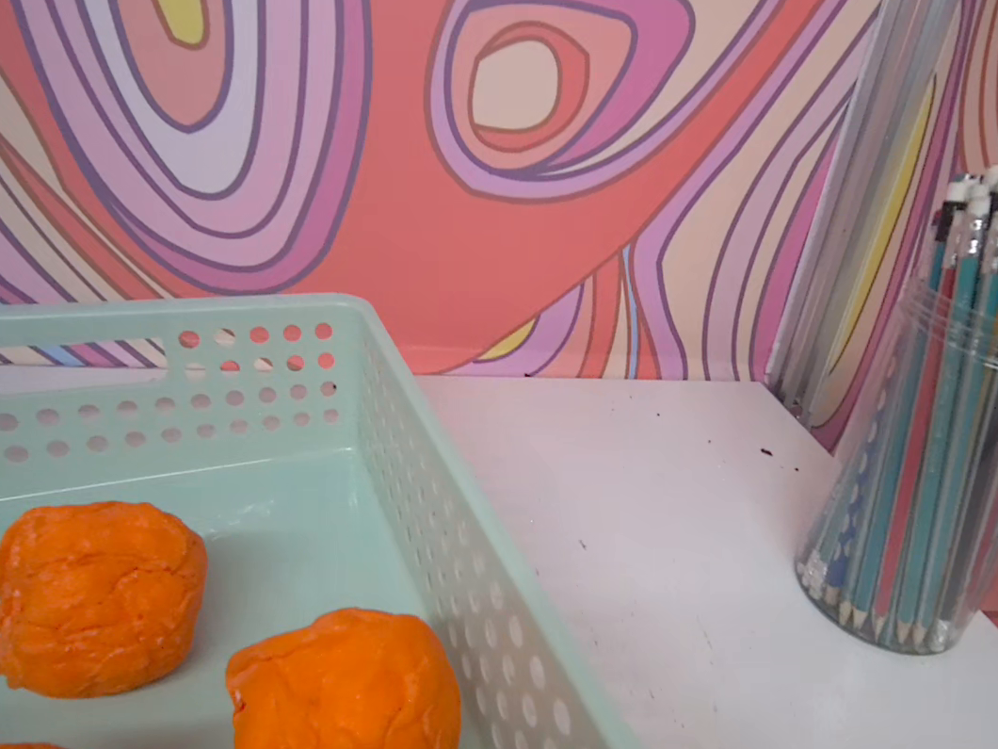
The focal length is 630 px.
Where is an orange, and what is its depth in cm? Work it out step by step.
Location: (346, 697)
Edge pixels: (232, 697), (460, 730)
Size in the image = sqrt((460 - 232)**2 + (730 - 697)**2) = 230 px
True size ~ 6.5 cm
Depth = focal length * true size / size in the image = 630 * 6.5 / 230 = 17.8 cm
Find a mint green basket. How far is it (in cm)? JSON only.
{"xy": [265, 423], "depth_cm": 33.3}
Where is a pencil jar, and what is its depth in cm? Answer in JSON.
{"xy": [980, 403], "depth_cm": 23.9}
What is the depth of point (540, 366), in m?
0.51
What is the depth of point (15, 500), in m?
0.29
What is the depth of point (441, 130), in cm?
41.8
